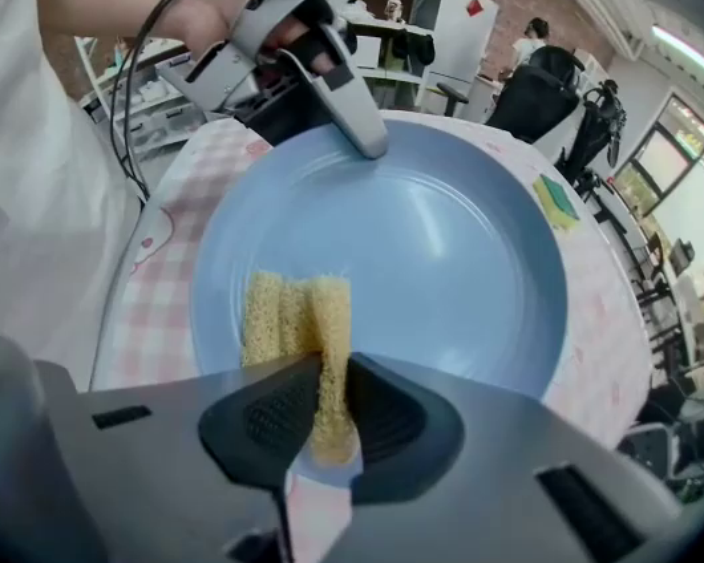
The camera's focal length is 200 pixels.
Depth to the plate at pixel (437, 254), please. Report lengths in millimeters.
I'd say 148 mm.
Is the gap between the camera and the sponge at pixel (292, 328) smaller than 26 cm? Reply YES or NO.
YES
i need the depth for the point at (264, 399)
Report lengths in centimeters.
Roughly 6.4 cm from the viewpoint.
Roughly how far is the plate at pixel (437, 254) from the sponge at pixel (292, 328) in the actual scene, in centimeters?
About 11.7 cm.
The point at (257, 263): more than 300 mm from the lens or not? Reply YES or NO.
NO
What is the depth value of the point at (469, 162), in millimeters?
136 mm.
